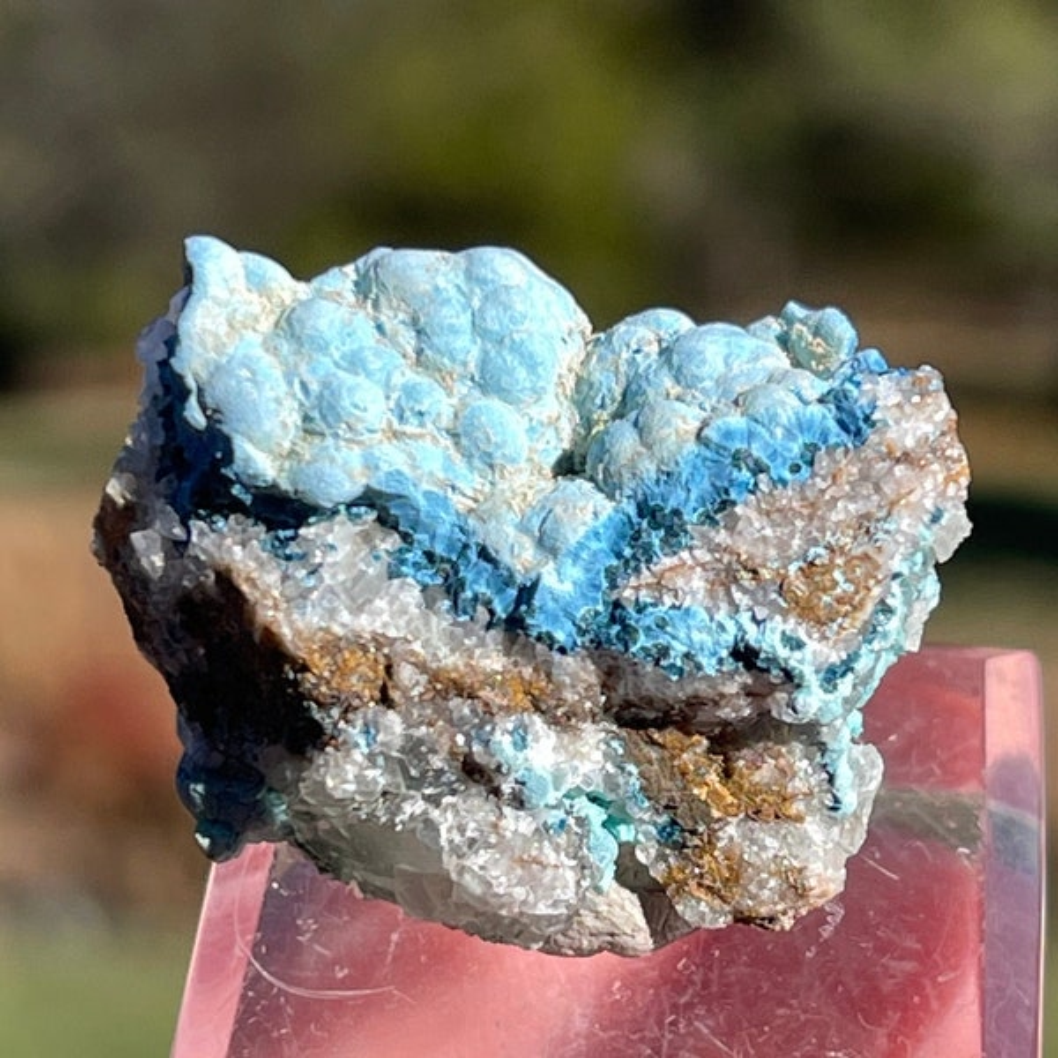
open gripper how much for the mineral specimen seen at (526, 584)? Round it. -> 3 centimetres
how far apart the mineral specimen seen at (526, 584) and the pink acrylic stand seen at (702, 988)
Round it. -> 3 centimetres
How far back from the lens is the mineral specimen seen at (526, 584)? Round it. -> 9 centimetres
